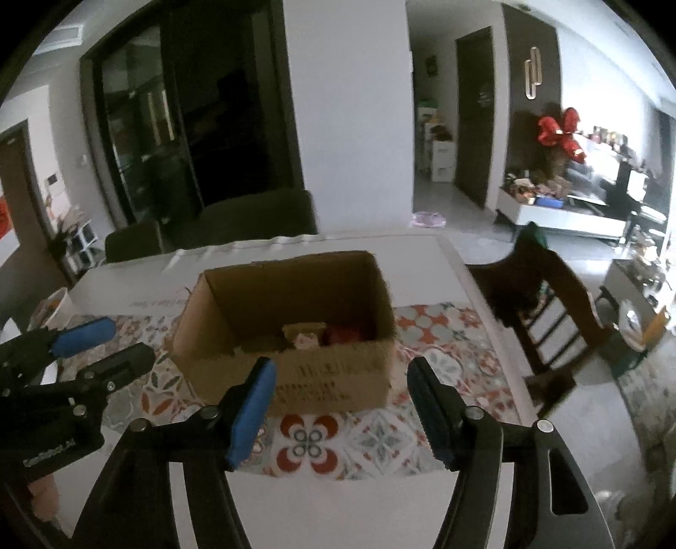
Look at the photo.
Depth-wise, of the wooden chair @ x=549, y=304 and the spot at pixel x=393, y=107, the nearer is the wooden chair @ x=549, y=304.
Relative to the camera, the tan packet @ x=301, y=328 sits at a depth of 38.0 cm.
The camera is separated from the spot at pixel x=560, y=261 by 40.7 cm.
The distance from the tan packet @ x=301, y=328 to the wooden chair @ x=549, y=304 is 52.1 cm.
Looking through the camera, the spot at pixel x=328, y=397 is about 27.6 cm away.
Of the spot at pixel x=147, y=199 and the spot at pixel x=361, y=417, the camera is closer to the spot at pixel x=361, y=417.
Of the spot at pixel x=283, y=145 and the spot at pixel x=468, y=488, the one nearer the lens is the spot at pixel x=468, y=488.
